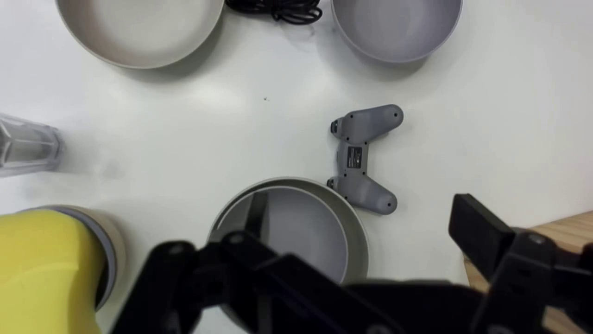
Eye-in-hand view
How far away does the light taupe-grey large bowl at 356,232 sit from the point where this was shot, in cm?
~46.5 cm
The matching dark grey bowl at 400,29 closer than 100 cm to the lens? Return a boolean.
true
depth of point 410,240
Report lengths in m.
~0.503 m
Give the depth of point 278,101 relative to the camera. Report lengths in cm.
~49.3 cm
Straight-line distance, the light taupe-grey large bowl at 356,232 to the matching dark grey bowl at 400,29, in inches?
~11.4 in
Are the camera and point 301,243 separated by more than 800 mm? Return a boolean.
false
